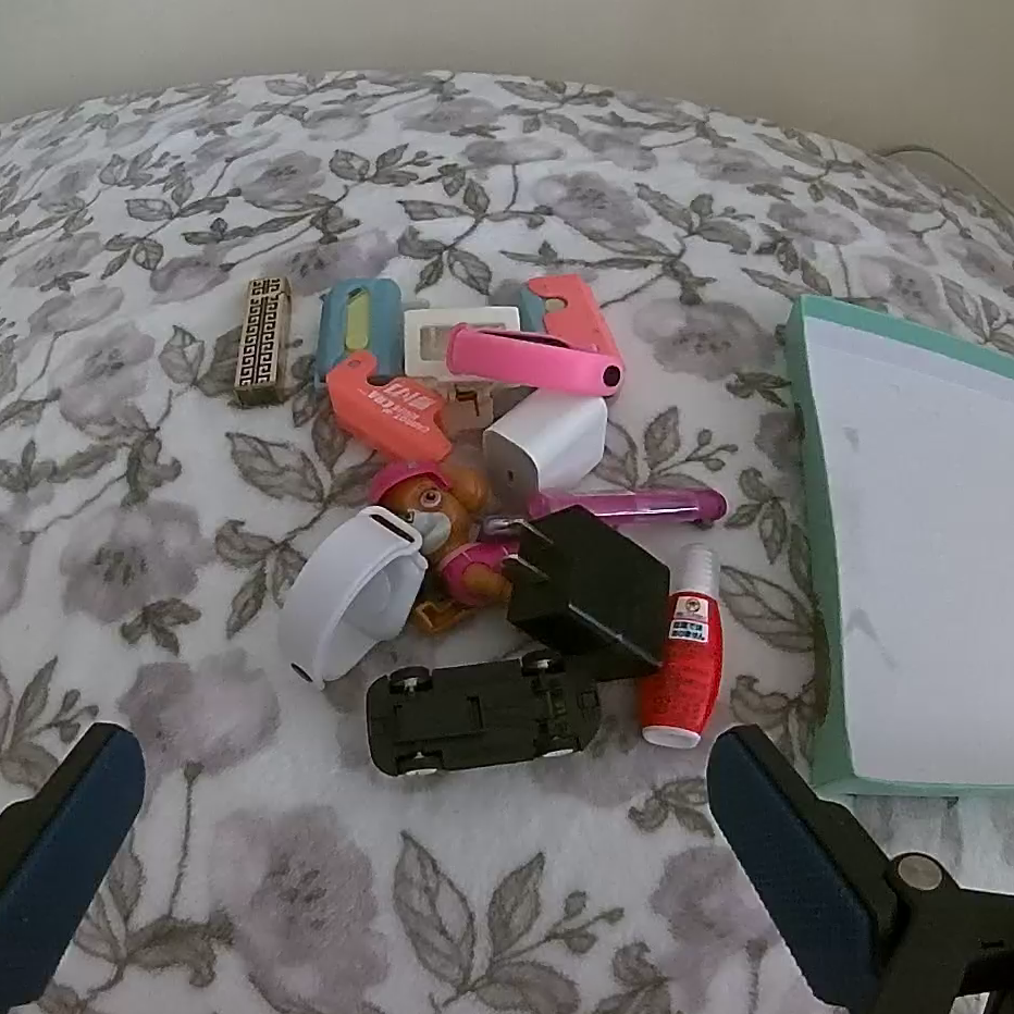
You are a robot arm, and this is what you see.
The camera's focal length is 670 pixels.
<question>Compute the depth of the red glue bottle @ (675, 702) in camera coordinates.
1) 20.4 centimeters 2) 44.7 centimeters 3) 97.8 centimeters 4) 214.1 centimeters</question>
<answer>1</answer>
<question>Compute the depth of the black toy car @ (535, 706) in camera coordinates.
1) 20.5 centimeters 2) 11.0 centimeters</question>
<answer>1</answer>
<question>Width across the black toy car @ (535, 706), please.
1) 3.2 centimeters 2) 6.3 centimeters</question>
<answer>1</answer>
